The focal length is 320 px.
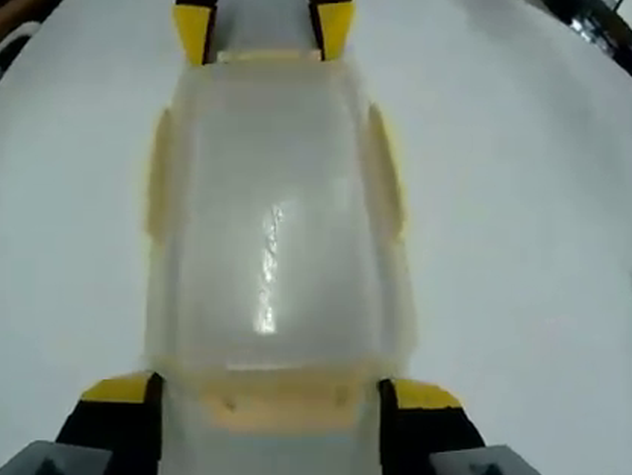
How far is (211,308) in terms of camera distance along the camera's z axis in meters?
0.12

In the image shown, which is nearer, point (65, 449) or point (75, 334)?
point (65, 449)

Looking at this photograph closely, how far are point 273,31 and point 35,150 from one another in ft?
0.61

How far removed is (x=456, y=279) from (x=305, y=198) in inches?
3.36

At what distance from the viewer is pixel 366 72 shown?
19.3cm

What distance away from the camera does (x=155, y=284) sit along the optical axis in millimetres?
127

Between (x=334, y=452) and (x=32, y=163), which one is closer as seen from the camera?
(x=334, y=452)

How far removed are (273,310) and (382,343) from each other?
1.95 inches

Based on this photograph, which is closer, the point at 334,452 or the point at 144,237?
the point at 334,452

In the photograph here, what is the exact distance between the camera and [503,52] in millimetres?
246

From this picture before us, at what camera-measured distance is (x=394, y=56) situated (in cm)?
20.5

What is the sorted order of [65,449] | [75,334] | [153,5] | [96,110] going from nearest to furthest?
[65,449], [75,334], [96,110], [153,5]

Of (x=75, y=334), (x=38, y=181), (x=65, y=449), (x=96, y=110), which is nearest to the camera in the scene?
(x=65, y=449)

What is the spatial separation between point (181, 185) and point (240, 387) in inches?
3.74

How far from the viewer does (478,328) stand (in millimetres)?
143

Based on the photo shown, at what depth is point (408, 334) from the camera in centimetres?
13.6

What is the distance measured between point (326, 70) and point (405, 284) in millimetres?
132

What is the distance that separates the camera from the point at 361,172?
0.16 meters

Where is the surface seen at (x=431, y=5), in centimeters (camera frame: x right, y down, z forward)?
(13.2, -23.8, 25.6)

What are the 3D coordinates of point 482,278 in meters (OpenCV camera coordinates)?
(0.089, 0.021, 0.152)

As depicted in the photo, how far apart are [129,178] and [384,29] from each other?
221 millimetres

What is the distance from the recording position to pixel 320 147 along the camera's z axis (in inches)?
6.11

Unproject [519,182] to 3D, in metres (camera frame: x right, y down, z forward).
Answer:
(0.137, -0.035, 0.181)
